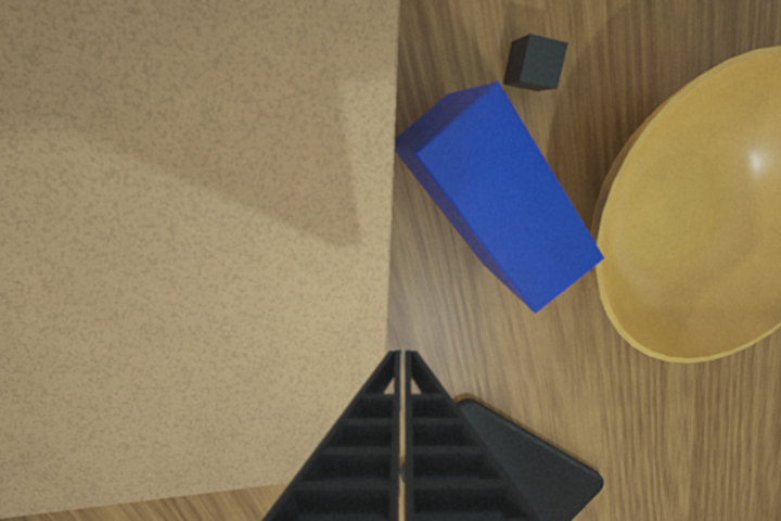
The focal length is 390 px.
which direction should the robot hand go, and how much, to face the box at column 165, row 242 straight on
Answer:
left: 7.2 cm, up: 2.4 cm
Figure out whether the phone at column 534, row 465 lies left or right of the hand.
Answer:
right
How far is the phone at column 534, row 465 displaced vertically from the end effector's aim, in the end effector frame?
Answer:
down: 18.6 cm
